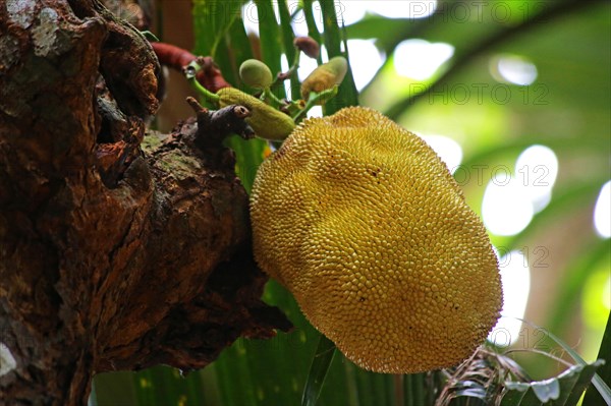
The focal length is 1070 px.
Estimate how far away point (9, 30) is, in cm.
101.0
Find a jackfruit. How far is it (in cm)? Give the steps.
Location: (375, 243)
Endpoints: (289, 135), (466, 355)
Size in pixels = sqrt((466 - 289)^2 + (355 - 135)^2) = 282 px
Real size ≈ 31.3 cm
Distance from the camera = focal length * real size / size in pixels = 1070 * 31.3 / 282 = 118.8 cm
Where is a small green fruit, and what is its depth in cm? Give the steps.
Location: (325, 76)
Endpoints: (301, 93), (347, 61)
Size in pixels = sqrt((347 - 301)^2 + (93 - 61)^2) = 56 px
Real size ≈ 7.0 cm
Distance from the camera = focal length * real size / size in pixels = 1070 * 7.0 / 56 = 133.8 cm
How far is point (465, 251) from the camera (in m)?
1.174
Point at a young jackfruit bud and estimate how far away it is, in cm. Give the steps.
Location: (259, 114)
Endpoints: (219, 90), (289, 133)
Size in pixels = sqrt((289 - 219)^2 + (133 - 90)^2) = 82 px
Real size ≈ 10.1 cm
Distance from the camera = focal length * real size / size in pixels = 1070 * 10.1 / 82 = 131.8 cm
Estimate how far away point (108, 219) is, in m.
1.055
